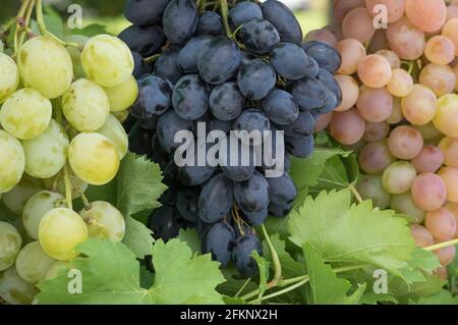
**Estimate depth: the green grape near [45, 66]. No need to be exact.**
It's 48 centimetres away.

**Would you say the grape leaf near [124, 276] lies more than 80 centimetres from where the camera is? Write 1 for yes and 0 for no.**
0

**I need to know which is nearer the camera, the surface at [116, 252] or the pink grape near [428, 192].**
The surface at [116, 252] is nearer.

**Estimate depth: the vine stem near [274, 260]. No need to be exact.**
The vine stem near [274, 260] sits about 53 centimetres away.

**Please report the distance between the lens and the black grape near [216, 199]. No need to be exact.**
The black grape near [216, 199] sits about 53 centimetres away.

